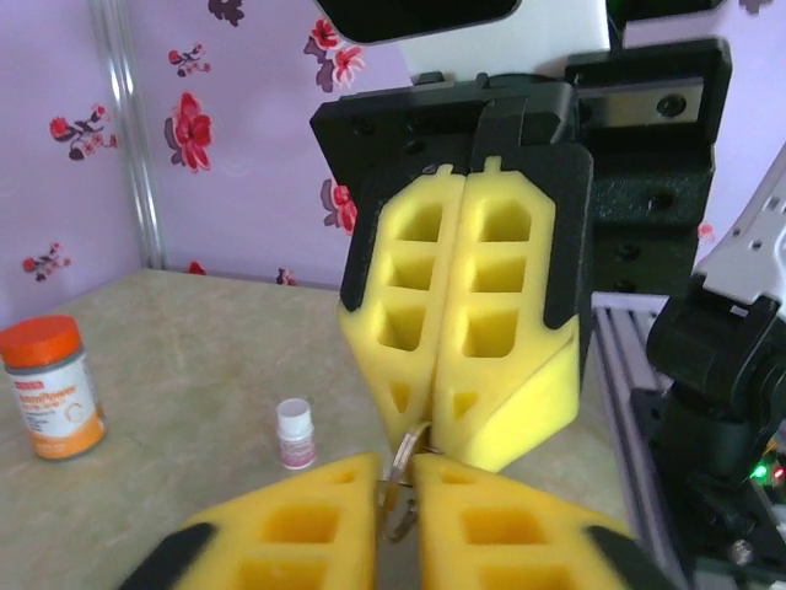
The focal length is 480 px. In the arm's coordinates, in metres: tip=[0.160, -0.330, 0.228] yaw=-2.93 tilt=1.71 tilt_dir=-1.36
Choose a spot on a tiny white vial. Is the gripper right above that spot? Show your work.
Tiny white vial: at (296, 433)
Spot straight below the gripper: (398, 445)
Gap right in the image ≈ -0.080 m
Gap up in the image ≈ 0.229 m
Image right, in the arm's axes = (cos(yaw), sin(yaw)) = (cos(-2.93), sin(-2.93)) = (-0.978, -0.210)
Image up, in the arm's axes = (-sin(yaw), cos(yaw)) = (0.210, -0.978)
Move = gap right · image right + gap up · image up = -0.080 · (-0.978, -0.210) + 0.229 · (0.210, -0.978) = (0.126, -0.207) m
Target = tip + move = (0.160, -0.330) + (0.126, -0.207) = (0.286, -0.537) m
Distance to move = √(0.126² + (-0.207)²) = 0.242 m
Lined up (within 0.02 m)? 0.242 ≥ 0.02, so no
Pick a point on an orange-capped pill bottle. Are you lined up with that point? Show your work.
Orange-capped pill bottle: at (53, 387)
Spot straight below the gripper: (398, 445)
Gap right in the image ≈ -0.264 m
Gap up in the image ≈ 0.229 m
Image right, in the arm's axes = (cos(yaw), sin(yaw)) = (cos(-2.93), sin(-2.93)) = (-0.978, -0.210)
Image up, in the arm's axes = (-sin(yaw), cos(yaw)) = (0.210, -0.978)
Move = gap right · image right + gap up · image up = -0.264 · (-0.978, -0.210) + 0.229 · (0.210, -0.978) = (0.306, -0.169) m
Target = tip + move = (0.160, -0.330) + (0.306, -0.169) = (0.466, -0.499) m
Distance to move = √(0.306² + (-0.169)²) = 0.350 m
Lined up (within 0.02 m)? 0.350 ≥ 0.02, so no
